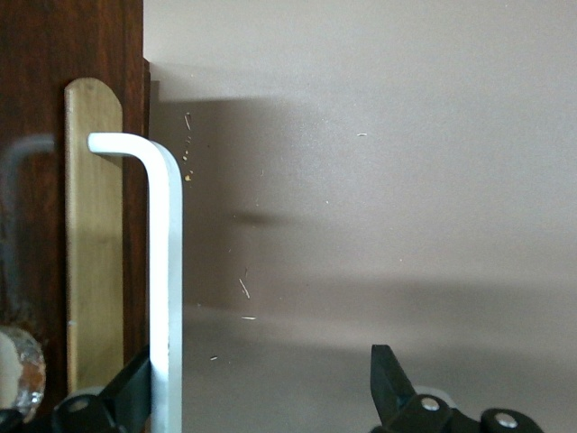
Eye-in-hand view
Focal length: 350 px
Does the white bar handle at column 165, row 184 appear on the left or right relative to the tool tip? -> Left.
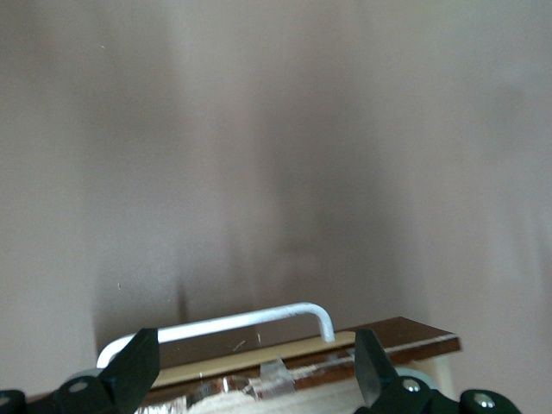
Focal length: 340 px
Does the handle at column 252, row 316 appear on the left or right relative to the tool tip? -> Left.
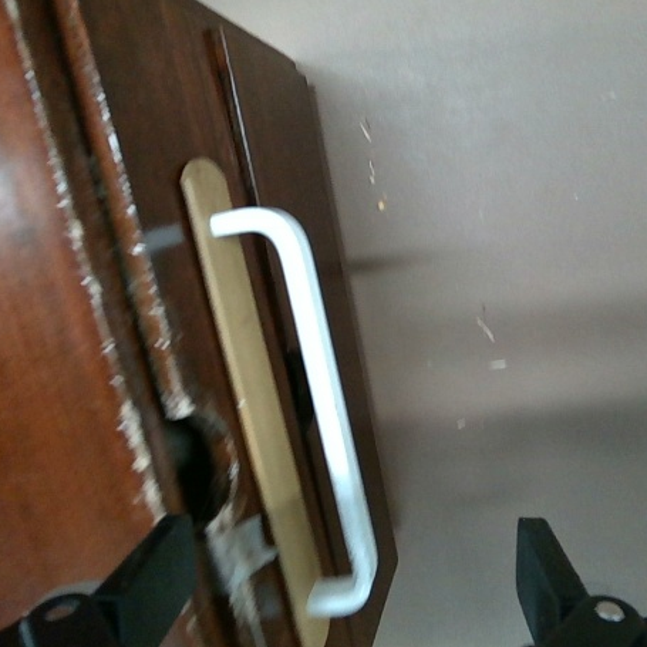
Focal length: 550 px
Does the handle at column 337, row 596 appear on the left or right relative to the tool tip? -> Left.
